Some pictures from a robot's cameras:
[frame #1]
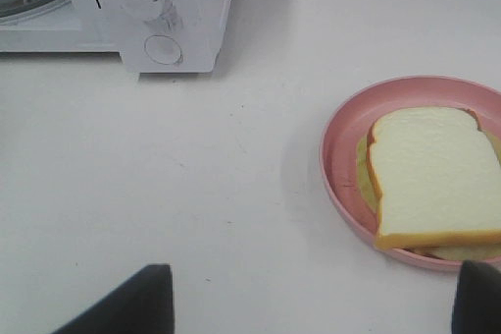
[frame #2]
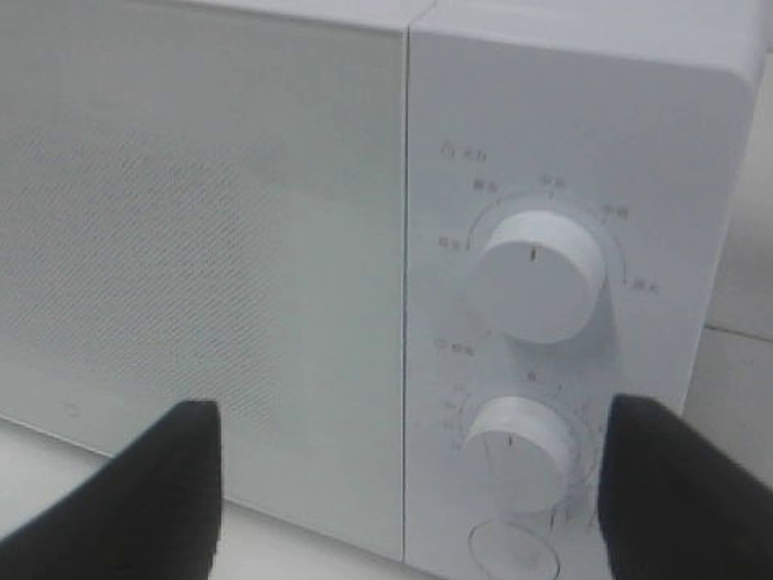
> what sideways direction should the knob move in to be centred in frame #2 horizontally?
Left.
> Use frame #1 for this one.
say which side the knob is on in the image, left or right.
Left.
